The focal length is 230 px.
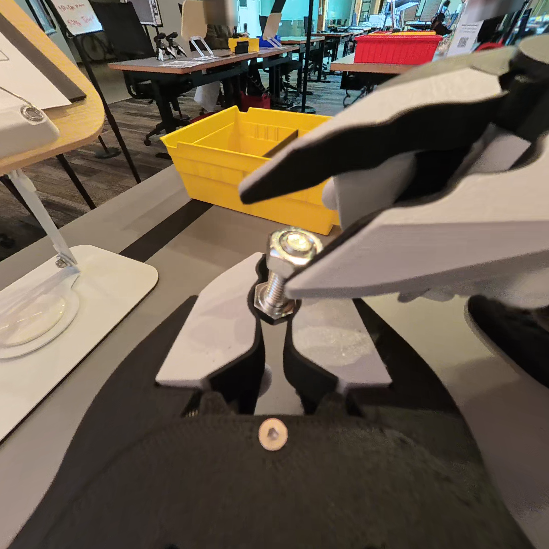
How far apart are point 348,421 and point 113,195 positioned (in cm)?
236.7

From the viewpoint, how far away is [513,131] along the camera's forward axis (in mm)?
87

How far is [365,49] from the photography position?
125.9 centimetres

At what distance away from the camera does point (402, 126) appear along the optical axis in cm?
7.8

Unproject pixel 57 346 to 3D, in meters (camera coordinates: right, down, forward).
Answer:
(-0.216, 0.072, 0.230)

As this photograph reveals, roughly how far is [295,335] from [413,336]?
21.5 centimetres

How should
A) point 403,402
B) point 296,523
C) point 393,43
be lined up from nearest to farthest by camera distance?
point 296,523, point 403,402, point 393,43

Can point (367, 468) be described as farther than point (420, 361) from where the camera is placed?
No

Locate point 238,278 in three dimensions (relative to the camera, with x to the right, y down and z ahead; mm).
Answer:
(-16, 2, 104)

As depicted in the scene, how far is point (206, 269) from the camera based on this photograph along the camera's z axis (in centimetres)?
30.5

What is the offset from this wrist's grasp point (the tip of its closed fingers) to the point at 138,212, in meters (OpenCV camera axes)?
(-0.235, -0.095, 0.253)

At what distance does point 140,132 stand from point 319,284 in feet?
12.598

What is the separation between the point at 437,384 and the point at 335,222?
0.920 ft

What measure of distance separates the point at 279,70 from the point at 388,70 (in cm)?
298.0

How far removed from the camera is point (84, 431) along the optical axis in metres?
0.053

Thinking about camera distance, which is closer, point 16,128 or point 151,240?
point 16,128

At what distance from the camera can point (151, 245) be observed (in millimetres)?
338

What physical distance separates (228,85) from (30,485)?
331.8cm

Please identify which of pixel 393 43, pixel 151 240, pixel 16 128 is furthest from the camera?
pixel 393 43

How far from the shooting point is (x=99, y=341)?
235mm

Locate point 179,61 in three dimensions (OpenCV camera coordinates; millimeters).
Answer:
(-783, -1751, 1892)

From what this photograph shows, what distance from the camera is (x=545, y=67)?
7.7 cm

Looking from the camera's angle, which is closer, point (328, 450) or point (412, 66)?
point (328, 450)

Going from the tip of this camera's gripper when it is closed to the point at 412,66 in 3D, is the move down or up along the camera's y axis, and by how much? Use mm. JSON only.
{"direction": "up", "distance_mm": 1077}

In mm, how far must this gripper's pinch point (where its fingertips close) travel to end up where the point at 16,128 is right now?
199

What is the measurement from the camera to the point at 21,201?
136.8 cm

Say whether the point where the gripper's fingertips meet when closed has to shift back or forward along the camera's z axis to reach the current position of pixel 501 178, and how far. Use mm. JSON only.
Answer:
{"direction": "back", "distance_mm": 88}
